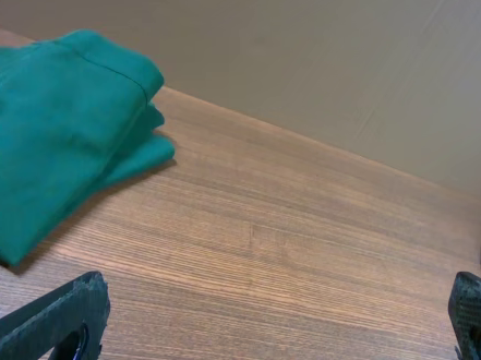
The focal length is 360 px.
[INFO] the green garment at pixel <47, 118> left or right of hand: Left.
[INFO] gripper advance to level with the green garment at pixel <47, 118>: 213 millimetres.
